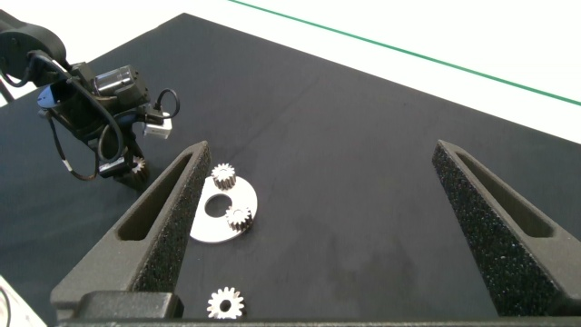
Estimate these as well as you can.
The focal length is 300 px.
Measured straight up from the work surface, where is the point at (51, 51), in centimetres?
Its height is 27.9 cm.

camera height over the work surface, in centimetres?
The camera is at 46.1 cm.

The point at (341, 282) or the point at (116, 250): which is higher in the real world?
The point at (116, 250) is higher.

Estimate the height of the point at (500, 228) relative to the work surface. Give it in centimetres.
It's 38.3 cm up.

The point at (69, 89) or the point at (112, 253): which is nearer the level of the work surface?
The point at (69, 89) is lower.

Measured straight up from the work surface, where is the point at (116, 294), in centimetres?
It's 39.6 cm up.

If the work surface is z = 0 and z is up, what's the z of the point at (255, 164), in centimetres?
Its height is 0.0 cm.

